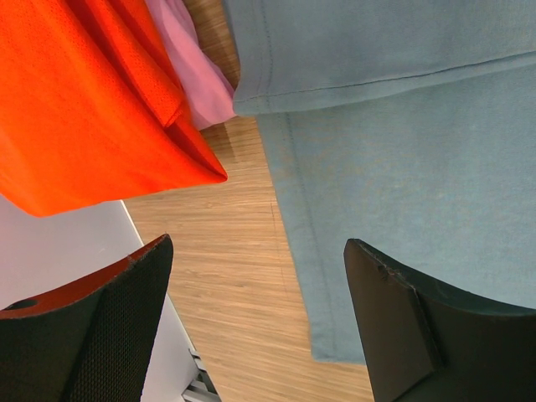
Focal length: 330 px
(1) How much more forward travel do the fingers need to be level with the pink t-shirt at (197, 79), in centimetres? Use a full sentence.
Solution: The approach-axis offset between the TCP and the pink t-shirt at (197, 79) is 11 cm.
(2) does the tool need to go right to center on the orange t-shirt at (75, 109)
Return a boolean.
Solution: false
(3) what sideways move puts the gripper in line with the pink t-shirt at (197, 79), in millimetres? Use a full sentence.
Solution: The left/right gap between the gripper fingers and the pink t-shirt at (197, 79) measures 40 mm to the left.
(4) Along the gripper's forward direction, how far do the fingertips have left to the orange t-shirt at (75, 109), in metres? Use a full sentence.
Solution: Measured along the approach axis, the fingertips are short of the orange t-shirt at (75, 109) by 0.07 m.
